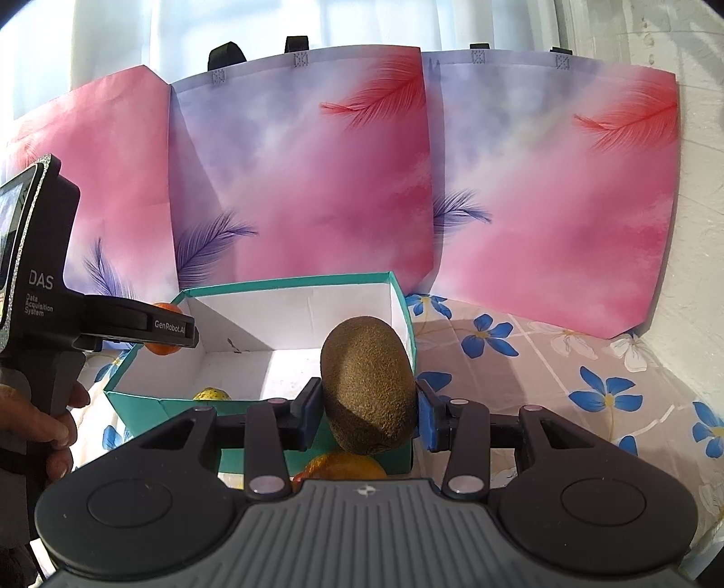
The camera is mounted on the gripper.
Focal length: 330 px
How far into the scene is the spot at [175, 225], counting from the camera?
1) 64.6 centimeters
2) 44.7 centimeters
2
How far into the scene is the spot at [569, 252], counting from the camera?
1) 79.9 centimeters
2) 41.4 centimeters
2
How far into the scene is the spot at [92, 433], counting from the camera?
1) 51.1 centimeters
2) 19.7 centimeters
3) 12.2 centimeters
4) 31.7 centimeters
4
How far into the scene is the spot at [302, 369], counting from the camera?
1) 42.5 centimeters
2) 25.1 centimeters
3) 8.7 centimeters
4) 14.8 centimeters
1
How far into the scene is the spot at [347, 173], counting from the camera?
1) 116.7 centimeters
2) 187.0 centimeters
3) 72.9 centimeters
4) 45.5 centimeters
4
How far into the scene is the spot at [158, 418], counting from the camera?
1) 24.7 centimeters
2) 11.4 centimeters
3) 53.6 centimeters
1
